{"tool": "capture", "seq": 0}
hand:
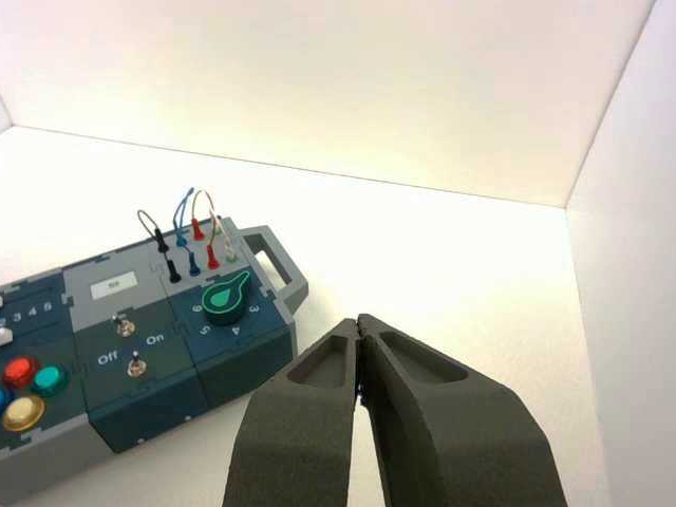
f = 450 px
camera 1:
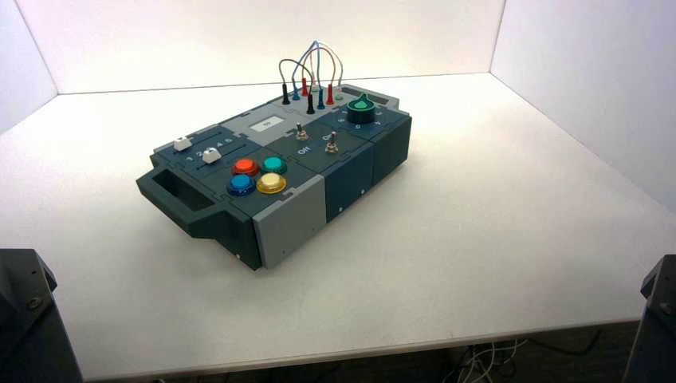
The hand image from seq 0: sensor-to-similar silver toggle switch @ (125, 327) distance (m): 0.463
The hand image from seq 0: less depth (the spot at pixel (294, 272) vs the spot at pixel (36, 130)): spot at pixel (294, 272)
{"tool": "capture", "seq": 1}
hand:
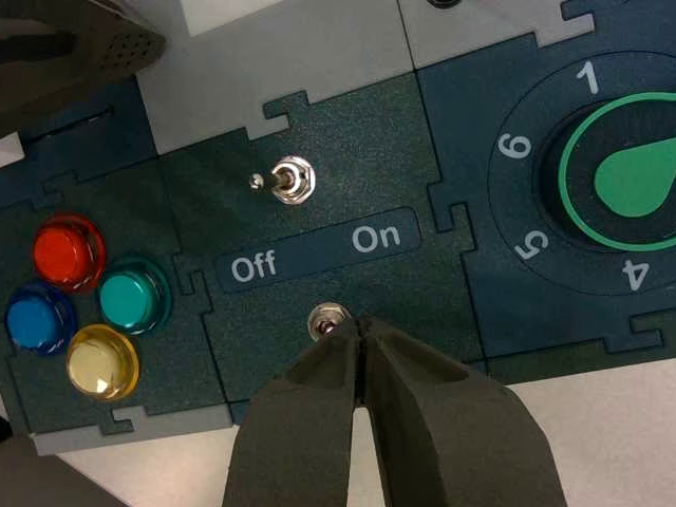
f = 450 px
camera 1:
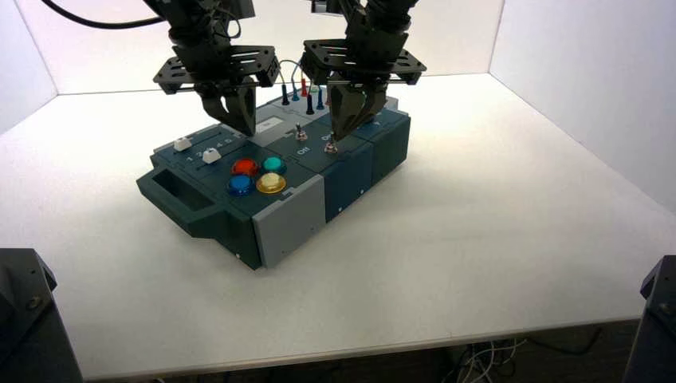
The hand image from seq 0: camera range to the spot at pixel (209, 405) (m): 0.474
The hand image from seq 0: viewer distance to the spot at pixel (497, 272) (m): 0.649
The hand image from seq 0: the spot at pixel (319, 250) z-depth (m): 0.677
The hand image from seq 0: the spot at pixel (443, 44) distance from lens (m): 0.625
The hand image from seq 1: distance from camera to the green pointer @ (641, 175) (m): 0.119
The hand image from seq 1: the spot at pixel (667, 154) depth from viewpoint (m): 0.117
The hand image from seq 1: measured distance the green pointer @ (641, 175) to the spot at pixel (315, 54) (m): 0.106
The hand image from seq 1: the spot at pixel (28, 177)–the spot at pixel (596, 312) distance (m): 0.220
